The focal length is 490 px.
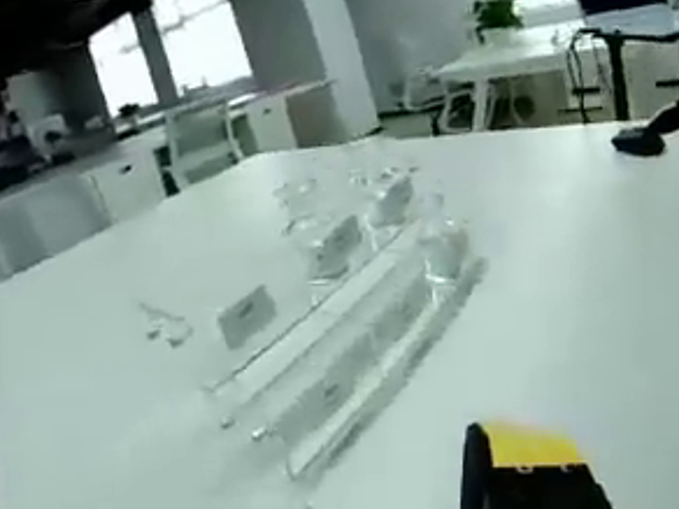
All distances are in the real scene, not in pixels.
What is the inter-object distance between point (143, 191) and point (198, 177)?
0.392 m

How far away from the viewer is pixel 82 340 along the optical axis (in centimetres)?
55.3

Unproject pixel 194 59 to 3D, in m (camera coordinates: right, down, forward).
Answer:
(-1.643, -2.276, 5.223)

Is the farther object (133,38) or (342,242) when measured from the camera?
(133,38)

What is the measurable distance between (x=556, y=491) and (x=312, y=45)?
454.2 cm

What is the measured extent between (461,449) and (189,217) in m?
0.813

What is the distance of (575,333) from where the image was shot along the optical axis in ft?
1.247

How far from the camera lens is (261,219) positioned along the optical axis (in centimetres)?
84.9

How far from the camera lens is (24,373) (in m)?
0.494

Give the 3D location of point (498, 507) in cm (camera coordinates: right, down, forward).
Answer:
(3.0, 4.5, 7.6)

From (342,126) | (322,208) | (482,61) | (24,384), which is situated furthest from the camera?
(342,126)

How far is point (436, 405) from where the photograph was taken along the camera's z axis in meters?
0.352

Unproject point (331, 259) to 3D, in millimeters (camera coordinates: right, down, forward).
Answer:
(-7, 4, 411)

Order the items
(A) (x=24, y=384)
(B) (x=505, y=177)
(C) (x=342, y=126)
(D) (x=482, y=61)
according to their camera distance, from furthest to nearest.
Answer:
(C) (x=342, y=126) > (D) (x=482, y=61) > (B) (x=505, y=177) > (A) (x=24, y=384)

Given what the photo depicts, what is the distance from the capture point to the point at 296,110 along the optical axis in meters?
4.502

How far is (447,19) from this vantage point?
4792 millimetres

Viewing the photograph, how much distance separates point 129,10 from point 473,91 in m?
4.458

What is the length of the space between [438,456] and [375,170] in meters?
0.289

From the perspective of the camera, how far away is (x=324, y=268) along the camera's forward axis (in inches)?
15.95

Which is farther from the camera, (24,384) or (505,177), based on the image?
(505,177)

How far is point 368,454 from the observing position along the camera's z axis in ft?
1.054

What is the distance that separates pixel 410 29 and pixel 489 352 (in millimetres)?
5361

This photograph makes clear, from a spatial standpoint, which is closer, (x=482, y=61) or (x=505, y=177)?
(x=505, y=177)
